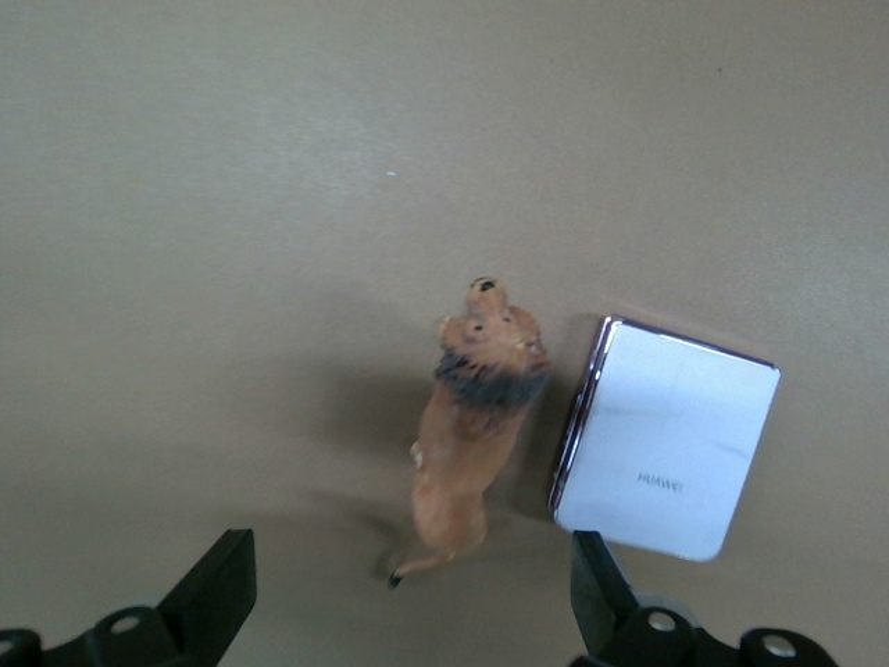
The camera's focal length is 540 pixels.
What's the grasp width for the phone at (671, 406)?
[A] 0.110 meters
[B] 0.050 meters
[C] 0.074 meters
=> C
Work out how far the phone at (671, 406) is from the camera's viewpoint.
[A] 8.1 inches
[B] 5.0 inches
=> A
